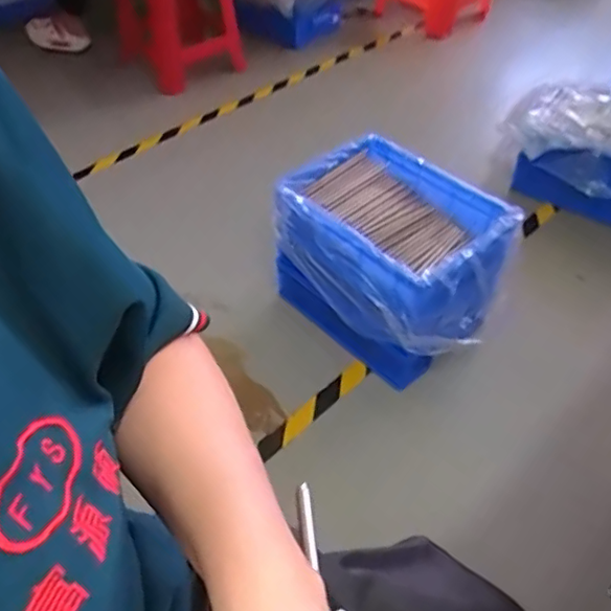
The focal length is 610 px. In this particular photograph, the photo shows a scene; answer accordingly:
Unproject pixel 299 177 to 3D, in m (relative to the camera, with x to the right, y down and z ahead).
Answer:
(-0.012, -0.264, 1.260)

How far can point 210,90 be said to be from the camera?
1881 millimetres

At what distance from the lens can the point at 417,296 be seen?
106.8 centimetres

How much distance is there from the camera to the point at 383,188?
1.258 metres

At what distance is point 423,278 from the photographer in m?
1.044

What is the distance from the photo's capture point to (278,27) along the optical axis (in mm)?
1923

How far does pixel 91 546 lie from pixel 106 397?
0.070 m

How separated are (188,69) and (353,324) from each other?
114.7cm

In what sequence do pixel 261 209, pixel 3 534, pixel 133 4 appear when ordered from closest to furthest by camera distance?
pixel 3 534 < pixel 133 4 < pixel 261 209

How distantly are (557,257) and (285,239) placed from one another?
2.649 feet

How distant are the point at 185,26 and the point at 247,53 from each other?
0.199 m

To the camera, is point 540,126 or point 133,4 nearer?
point 540,126

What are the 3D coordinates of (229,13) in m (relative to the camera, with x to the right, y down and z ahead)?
(-0.223, -0.861, 1.804)

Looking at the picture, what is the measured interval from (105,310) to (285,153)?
207.3cm

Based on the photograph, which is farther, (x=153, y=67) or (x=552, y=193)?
(x=153, y=67)

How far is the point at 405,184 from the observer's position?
126.6 centimetres

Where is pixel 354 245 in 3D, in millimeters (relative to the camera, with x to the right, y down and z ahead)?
(89, -110, 1122)

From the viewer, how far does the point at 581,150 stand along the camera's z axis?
1.421m

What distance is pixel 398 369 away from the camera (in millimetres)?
1218

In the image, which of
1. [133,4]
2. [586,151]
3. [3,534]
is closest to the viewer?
[3,534]

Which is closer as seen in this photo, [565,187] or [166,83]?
[565,187]

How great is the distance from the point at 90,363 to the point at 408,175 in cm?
110.4

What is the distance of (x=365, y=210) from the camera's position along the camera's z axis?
1247 millimetres
